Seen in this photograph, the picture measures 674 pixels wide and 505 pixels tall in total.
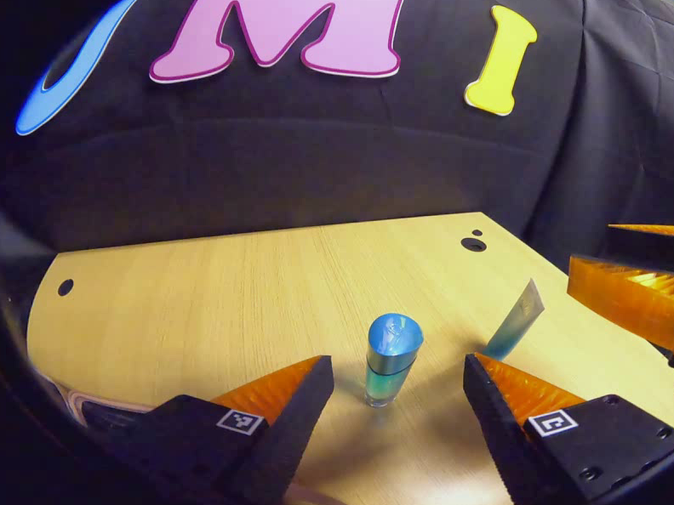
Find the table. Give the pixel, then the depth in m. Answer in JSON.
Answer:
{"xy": [214, 292], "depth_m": 0.382}

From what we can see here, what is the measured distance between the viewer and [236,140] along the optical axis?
364 millimetres

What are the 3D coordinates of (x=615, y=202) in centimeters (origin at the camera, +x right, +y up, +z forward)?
(80.3, 15.9, 46.9)

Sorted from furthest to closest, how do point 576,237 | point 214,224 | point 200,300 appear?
point 576,237, point 214,224, point 200,300

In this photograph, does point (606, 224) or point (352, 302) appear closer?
point (352, 302)

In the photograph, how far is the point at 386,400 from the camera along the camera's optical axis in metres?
0.226

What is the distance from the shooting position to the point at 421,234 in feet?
1.759

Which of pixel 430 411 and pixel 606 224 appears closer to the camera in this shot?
pixel 430 411

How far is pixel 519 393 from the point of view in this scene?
0.273 feet

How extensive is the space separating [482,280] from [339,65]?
1.494 ft

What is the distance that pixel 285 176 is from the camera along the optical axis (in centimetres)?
43.5

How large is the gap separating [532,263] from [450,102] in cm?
39.9

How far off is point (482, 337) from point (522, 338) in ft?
0.204

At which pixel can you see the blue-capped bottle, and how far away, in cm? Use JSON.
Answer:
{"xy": [389, 359], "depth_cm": 15.7}

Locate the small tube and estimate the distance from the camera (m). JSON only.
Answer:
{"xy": [516, 323], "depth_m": 0.226}

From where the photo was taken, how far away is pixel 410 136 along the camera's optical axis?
424 millimetres

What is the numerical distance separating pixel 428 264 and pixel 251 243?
0.322 metres

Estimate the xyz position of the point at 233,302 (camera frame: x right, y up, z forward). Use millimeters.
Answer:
(-151, -80, 367)

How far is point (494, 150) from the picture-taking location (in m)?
0.492

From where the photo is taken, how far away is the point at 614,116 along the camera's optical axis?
1.170 feet
